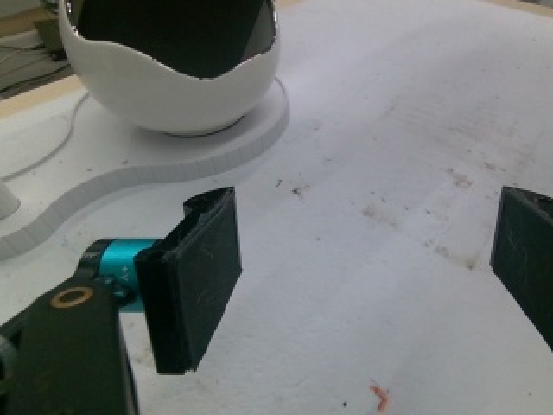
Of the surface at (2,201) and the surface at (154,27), the surface at (154,27) is higher.
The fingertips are 8.9 cm off the table.
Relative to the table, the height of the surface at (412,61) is 0.0 cm.
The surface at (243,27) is 7.8 cm above the table.
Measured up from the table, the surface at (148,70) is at 7.6 cm.
